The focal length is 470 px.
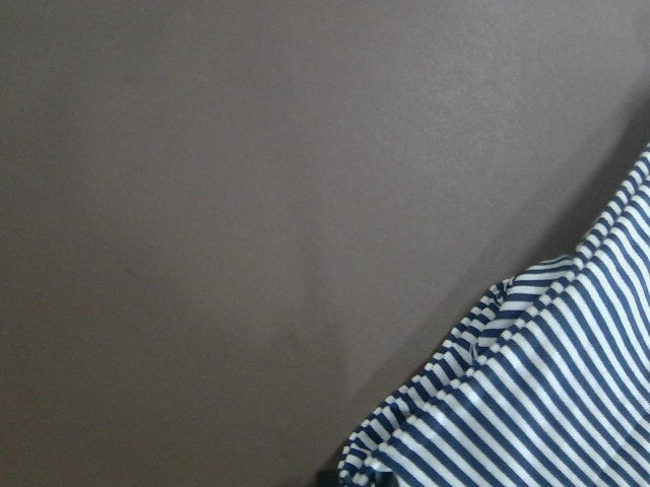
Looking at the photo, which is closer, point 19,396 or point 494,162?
point 19,396

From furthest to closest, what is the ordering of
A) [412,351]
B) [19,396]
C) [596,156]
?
[596,156] → [412,351] → [19,396]

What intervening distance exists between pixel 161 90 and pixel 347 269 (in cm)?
9.3

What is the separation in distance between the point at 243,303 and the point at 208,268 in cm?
1.7

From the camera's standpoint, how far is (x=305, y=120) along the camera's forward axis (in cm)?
17.9

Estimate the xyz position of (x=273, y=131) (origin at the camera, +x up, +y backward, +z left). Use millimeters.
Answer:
(43, -176, 19)

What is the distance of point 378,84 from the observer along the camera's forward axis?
188mm

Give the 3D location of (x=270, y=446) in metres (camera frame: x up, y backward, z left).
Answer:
(-0.069, -0.161, 0.019)

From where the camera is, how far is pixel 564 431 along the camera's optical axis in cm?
16.8

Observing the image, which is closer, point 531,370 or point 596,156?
point 531,370

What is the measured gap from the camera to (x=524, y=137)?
202mm

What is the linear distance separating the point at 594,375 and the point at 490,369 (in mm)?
44

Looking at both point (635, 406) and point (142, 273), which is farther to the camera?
point (635, 406)

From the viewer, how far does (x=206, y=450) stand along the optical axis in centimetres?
15.6

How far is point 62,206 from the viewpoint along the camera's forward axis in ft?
0.51

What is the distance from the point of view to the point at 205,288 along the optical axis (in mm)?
163

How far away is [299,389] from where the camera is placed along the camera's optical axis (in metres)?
0.17

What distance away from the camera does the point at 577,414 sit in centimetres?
17.0

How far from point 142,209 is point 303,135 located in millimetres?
64

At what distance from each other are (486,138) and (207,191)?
116 millimetres

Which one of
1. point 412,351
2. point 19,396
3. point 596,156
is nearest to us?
point 19,396

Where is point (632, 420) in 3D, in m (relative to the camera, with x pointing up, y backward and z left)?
(-0.067, -0.182, -0.119)

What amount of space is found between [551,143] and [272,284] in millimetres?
136
